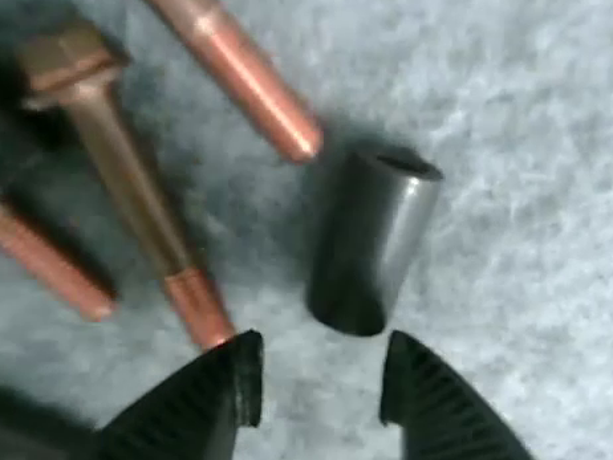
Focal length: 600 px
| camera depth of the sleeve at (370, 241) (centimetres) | 10.6 |
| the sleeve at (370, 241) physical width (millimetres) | 20 |
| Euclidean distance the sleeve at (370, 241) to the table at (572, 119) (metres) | 0.043 |
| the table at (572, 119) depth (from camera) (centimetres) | 10.9 |
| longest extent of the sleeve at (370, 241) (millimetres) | 37 |
